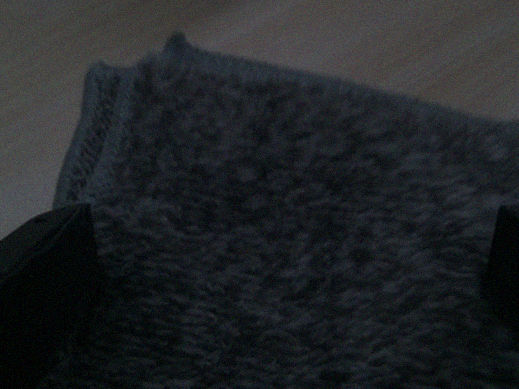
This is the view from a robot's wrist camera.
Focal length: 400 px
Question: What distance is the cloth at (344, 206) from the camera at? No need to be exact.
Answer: It's 10 cm away.

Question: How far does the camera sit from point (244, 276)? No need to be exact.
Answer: Somewhere near 9 cm.

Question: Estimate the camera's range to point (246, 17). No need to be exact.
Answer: 15 cm.

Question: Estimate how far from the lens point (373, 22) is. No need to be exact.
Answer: About 16 cm from the camera.

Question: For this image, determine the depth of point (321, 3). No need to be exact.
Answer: It's 16 cm away.

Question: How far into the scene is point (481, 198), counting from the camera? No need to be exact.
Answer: 10 cm from the camera.

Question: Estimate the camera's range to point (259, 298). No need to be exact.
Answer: Its depth is about 9 cm.

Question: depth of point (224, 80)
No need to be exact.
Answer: It's about 11 cm away.

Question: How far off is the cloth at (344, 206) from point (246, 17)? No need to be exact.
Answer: The distance is about 9 cm.

